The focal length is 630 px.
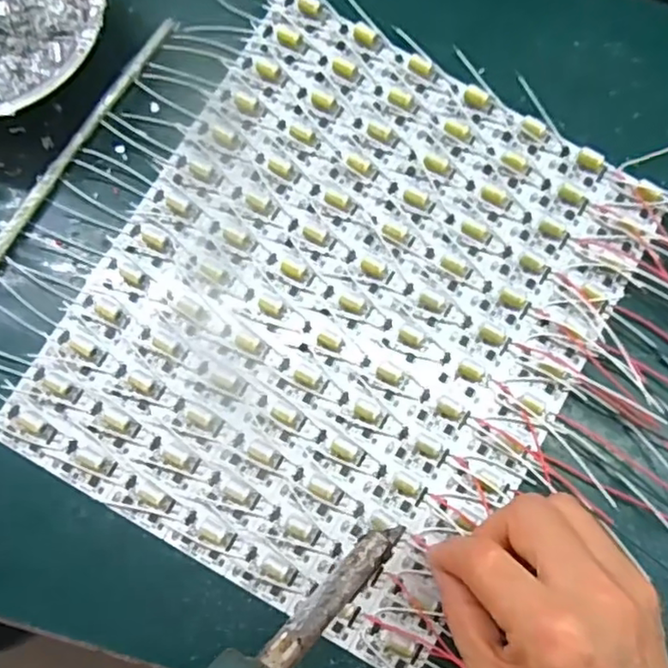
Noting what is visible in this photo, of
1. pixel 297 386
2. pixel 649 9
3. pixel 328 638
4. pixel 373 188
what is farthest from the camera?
pixel 649 9

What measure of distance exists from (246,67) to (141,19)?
66 mm

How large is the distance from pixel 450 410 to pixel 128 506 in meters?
0.167

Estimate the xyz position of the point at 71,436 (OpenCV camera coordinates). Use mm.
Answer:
(-132, 53, 310)

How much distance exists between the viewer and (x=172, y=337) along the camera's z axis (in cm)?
32.4

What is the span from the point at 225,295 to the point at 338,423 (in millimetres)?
88

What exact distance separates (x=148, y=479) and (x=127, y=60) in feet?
0.748

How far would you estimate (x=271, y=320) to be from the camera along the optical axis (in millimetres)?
328

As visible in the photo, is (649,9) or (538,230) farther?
(649,9)

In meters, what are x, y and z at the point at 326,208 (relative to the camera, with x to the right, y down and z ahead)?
(-0.004, -0.063, 0.345)

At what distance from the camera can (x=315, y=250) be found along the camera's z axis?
1.116 ft

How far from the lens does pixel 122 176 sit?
1.153 ft

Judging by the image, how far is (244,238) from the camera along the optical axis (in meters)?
0.339

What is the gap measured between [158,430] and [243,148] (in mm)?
156

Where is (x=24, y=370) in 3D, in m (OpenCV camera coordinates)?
(-0.157, 0.020, 0.319)

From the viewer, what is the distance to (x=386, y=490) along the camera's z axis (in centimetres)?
30.5

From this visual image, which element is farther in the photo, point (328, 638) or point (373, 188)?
point (373, 188)

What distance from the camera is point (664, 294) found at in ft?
1.107

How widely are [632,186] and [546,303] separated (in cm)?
8.0

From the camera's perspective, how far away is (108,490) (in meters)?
0.302

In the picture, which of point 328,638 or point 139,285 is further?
point 139,285

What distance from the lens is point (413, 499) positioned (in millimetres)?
303

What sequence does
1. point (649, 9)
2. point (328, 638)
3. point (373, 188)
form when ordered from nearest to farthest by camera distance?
1. point (328, 638)
2. point (373, 188)
3. point (649, 9)
